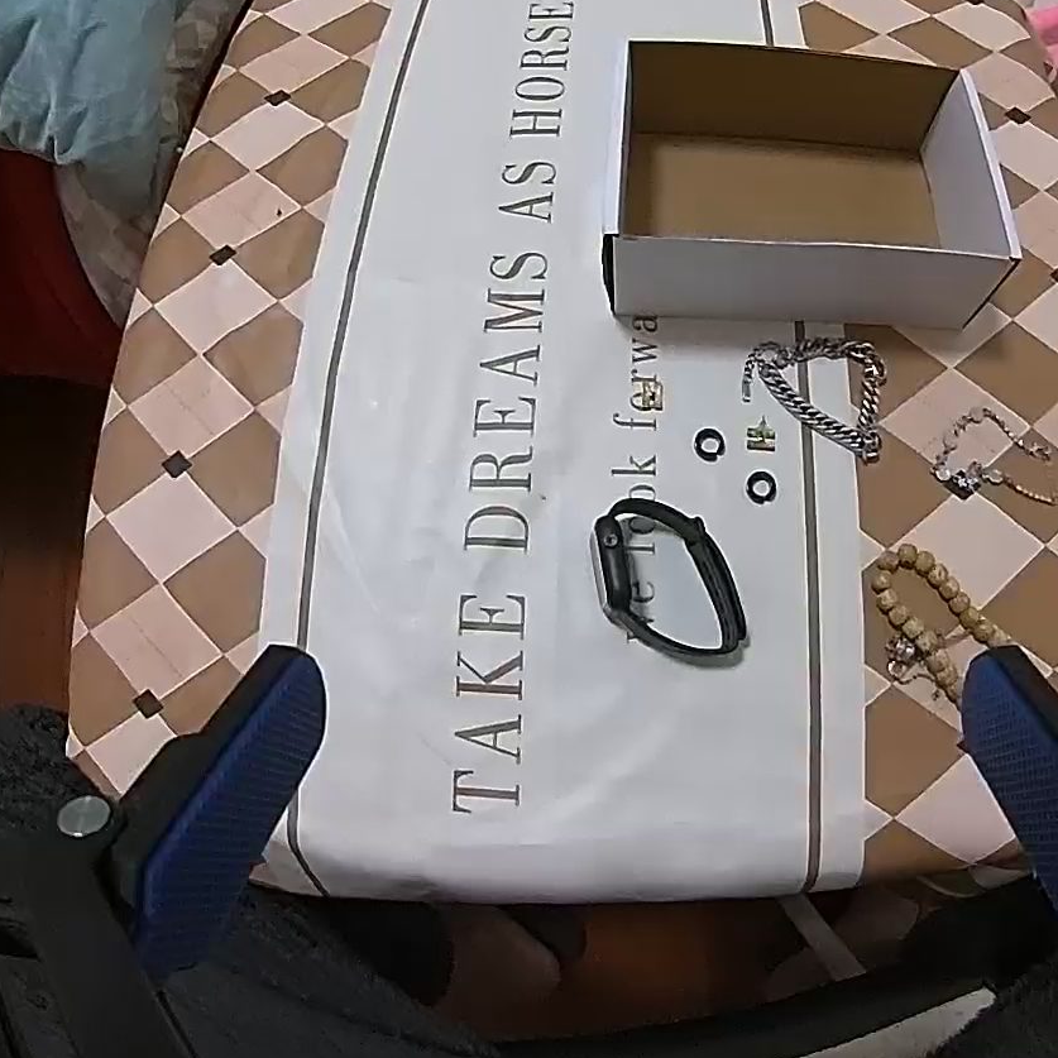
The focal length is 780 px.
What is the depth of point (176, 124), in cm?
46.6
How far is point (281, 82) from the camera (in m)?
0.425
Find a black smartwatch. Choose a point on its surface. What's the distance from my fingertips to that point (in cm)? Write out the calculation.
Where the fingertips would meet: at (637, 627), depth ≈ 13.1 cm
Black smartwatch: at (608, 539), depth ≈ 31.4 cm
Forward = object depth − fingertip depth = 31.4 − 13.1 = 18.3 cm
Right of the fingertips ≈ -1.2 cm
Down from the fingertips ≈ 1.2 cm
Straight-line distance = √(forward² + right² + down²) = √(18.3² + (-1.2)² + 1.2²) = 18.4 cm
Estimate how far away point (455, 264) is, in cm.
37.8
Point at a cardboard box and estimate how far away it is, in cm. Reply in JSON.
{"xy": [776, 185], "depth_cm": 39.4}
